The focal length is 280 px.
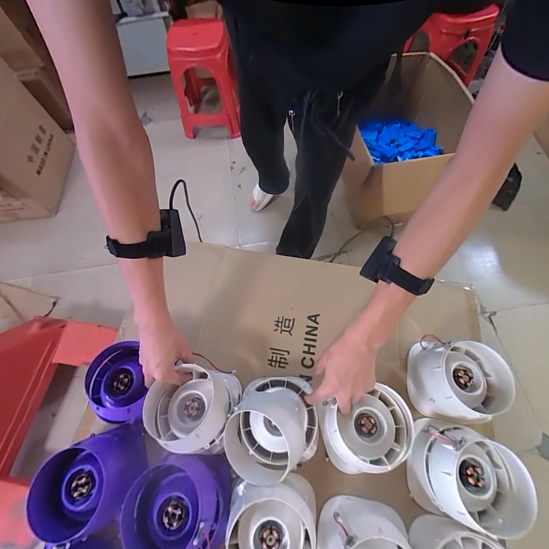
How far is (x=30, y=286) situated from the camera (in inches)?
49.33

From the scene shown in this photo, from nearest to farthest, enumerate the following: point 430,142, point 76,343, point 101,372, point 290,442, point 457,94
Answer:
point 290,442
point 101,372
point 76,343
point 457,94
point 430,142

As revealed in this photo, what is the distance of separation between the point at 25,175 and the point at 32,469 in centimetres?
120.1

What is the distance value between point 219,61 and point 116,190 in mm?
1358

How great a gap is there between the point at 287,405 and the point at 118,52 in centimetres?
48.2

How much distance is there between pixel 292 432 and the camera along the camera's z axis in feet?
1.362

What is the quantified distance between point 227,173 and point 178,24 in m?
0.679

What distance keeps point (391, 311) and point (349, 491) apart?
0.339 meters

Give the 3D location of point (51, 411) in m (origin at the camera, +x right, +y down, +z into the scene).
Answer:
(-0.848, 0.521, 1.049)

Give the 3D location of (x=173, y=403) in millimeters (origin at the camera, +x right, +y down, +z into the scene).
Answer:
(-168, 216, 461)

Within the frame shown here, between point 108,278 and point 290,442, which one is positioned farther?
point 108,278

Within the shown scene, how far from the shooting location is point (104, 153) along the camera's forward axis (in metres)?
0.279

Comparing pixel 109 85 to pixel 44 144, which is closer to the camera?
pixel 109 85

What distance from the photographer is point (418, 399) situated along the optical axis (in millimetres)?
505

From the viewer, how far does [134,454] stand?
466mm

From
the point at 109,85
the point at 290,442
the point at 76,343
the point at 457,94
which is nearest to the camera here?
the point at 109,85

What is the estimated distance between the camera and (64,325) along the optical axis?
1.048 metres

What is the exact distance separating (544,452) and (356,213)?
1.083 m

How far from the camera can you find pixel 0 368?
872 mm

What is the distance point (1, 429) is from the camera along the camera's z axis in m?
0.865

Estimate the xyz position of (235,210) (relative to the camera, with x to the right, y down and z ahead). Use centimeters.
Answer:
(-20.0, -32.9, 141.5)

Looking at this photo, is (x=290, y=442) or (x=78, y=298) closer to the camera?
(x=290, y=442)

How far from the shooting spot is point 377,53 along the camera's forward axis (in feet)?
1.190
